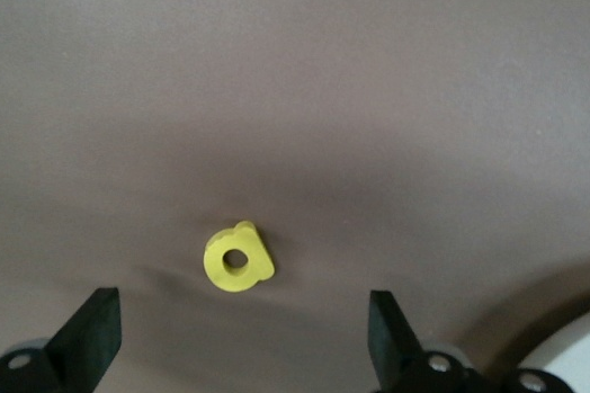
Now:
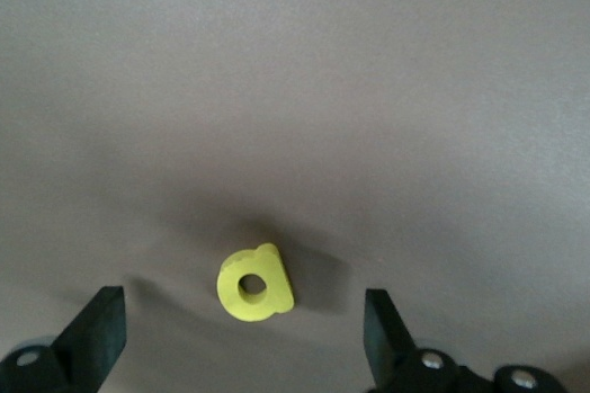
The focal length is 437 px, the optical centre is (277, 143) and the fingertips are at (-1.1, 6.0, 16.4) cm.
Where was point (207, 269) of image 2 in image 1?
[193, 249]
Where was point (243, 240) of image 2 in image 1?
[223, 220]
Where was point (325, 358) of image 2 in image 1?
[308, 318]
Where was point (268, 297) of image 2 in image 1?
[251, 268]
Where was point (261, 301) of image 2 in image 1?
[245, 272]
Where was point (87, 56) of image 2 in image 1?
[58, 75]
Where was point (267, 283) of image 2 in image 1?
[248, 255]
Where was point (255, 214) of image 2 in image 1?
[230, 196]
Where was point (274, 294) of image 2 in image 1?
[255, 265]
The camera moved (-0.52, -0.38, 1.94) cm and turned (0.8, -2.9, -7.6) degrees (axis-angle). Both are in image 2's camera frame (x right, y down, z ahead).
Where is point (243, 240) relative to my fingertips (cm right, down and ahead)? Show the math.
Match in image 1: (223, 220)
Lens distortion: small
With the camera's turn undone = (223, 220) rotated by (-0.8, 2.9, 7.6) degrees = (235, 220)
Disparity in y = 220 − 240 = -20 px
Pixels from centre = 220 − 143 = 77 px
Depth = (focal length × move down − pixels from centre × move ahead) ÷ disparity = (437 × (-0.38) − 77 × 1.94) ÷ (-20) = (-166.06 − 149.38) ÷ (-20) = -315.44 ÷ (-20) = 15.8 cm
Right of the camera = (x − centre x) × depth ÷ focal length = (243 − 277) × 15.8 ÷ 437 = -1.2 cm
Down from the camera = (y − centre y) × depth ÷ focal length = (240 − 143) × 15.8 ÷ 437 = 3.5 cm
Offset = (right, down, depth) − fingertips = (-1.2, 3.5, 15.8) − (-1.1, 6.0, 16.4) = (-0.1, -2.5, -0.6) cm
If I closed now, would that point be between the fingertips? no
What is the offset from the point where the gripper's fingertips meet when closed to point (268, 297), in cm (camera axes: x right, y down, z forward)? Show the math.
Match in image 1: (251, 268)
Lens distortion: small
With the camera's turn undone = (251, 268) rotated by (-0.8, 2.9, 7.6) degrees = (256, 271)
Disparity in y = 271 − 297 = -26 px
Pixels from centre = 271 − 143 = 128 px
Depth = (focal length × move down − pixels from centre × move ahead) ÷ disparity = (437 × (-0.38) − 128 × 1.94) ÷ (-26) = (-166.06 − 248.32) ÷ (-26) = -414.38 ÷ (-26) = 15.9 cm
Right of the camera = (x − centre x) × depth ÷ focal length = (268 − 277) × 15.9 ÷ 437 = -0.3 cm
Down from the camera = (y − centre y) × depth ÷ focal length = (297 − 143) × 15.9 ÷ 437 = 5.6 cm
Offset = (right, down, depth) − fingertips = (-0.3, 5.6, 15.9) − (-1.1, 6.0, 16.4) = (0.8, -0.4, -0.5) cm
If I closed now, would that point be between the fingertips? yes
